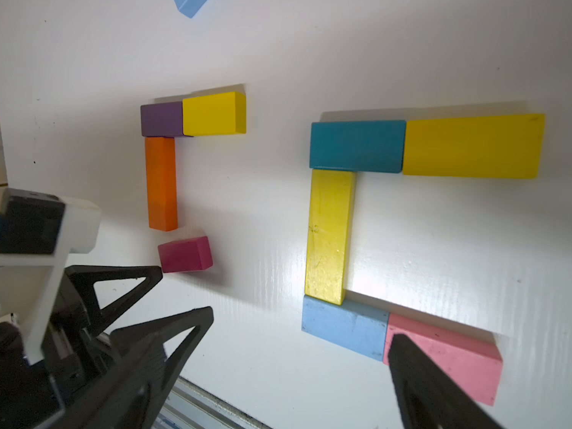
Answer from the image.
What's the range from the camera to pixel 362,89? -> 172 mm
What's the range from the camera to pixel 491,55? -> 145 mm
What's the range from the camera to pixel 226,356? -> 256 mm
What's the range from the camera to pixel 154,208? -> 257 mm
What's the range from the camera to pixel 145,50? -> 248 mm
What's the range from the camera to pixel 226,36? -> 208 mm
